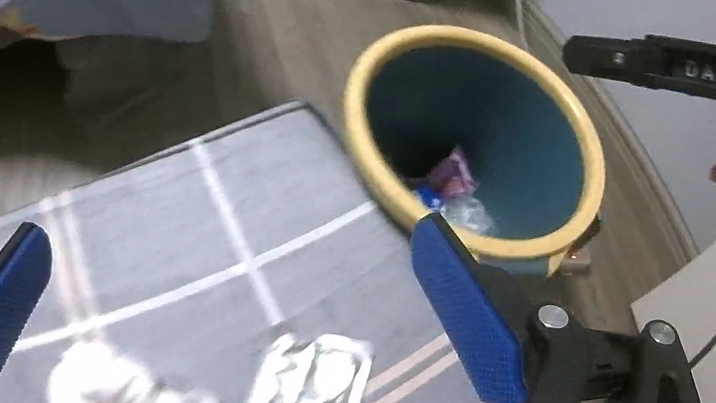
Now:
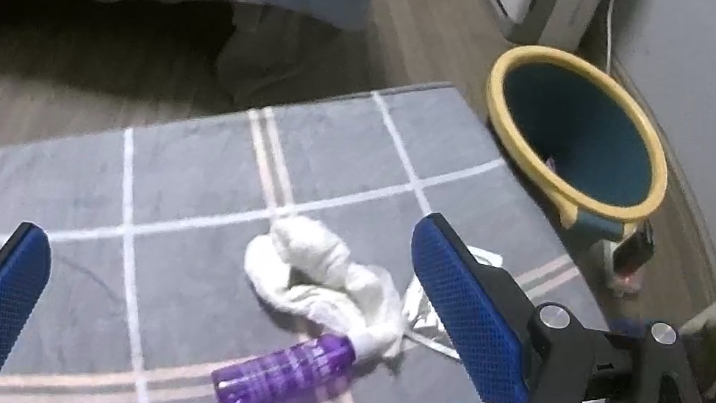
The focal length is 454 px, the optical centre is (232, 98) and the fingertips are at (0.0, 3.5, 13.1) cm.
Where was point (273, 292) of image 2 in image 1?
out of view
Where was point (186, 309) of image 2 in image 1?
out of view
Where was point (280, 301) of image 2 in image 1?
out of view
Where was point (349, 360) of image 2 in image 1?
out of view
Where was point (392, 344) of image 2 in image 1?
out of view
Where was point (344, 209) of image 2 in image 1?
[159, 313]
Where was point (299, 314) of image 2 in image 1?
out of view
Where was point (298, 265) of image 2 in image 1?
[98, 402]
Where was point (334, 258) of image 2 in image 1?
[133, 395]
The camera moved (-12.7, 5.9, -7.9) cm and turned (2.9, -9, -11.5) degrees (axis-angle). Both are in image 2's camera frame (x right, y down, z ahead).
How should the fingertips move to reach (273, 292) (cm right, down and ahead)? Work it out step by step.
Match in image 1: out of view, so can't triangulate
Depth ≈ 28.8 cm
Right of the camera ≈ 2.8 cm
Down from the camera ≈ 13.2 cm
Offset = (right, down, depth) - fingertips = (2.8, 13.2, 28.8) - (0.0, 3.5, 13.1) = (2.8, 9.7, 15.7) cm
Between the fingers? no
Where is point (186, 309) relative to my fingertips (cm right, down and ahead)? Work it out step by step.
Match in image 1: out of view, so can't triangulate
Depth ≈ 29.3 cm
Right of the camera ≈ -3.3 cm
Down from the camera ≈ 14.9 cm
Offset = (right, down, depth) - fingertips = (-3.3, 14.9, 29.3) - (0.0, 3.5, 13.1) = (-3.3, 11.4, 16.2) cm
Between the fingers? no
